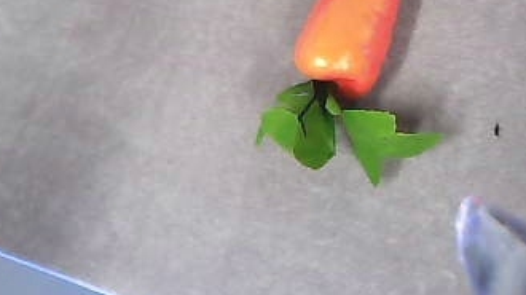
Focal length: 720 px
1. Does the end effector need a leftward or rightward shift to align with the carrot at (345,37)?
right
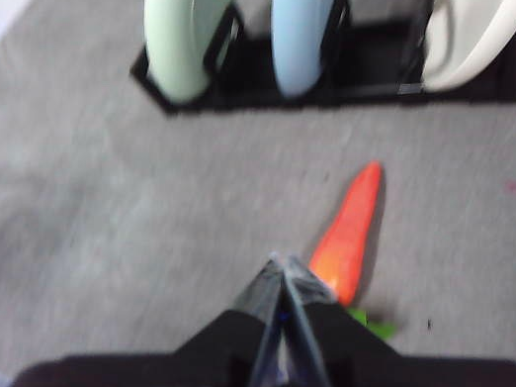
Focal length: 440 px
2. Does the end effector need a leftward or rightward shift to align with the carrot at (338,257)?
right
